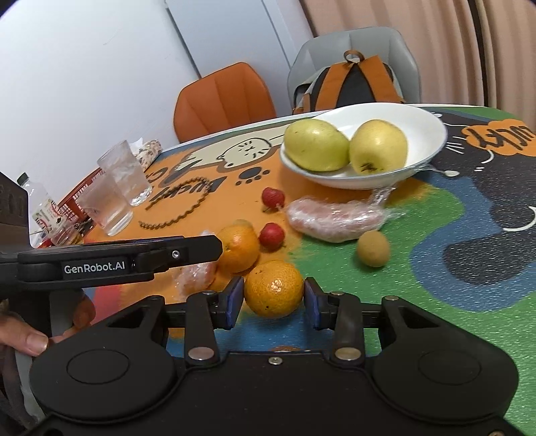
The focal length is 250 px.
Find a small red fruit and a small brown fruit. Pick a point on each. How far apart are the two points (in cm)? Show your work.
Small red fruit: pixel (272, 235), depth ≈ 22.6 cm
Small brown fruit: pixel (373, 250), depth ≈ 17.3 cm
Gap across the image ≈ 7.5 cm
Depth gap = 22.6 − 17.3 = 5.3 cm
Distance = √(gap across the image² + depth gap²) = √(7.5² + 5.3²) = 9.2 cm
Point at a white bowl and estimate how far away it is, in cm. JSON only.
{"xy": [425, 132], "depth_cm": 25.3}
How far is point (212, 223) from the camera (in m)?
0.309
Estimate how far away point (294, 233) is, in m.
0.246
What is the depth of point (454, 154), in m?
0.245
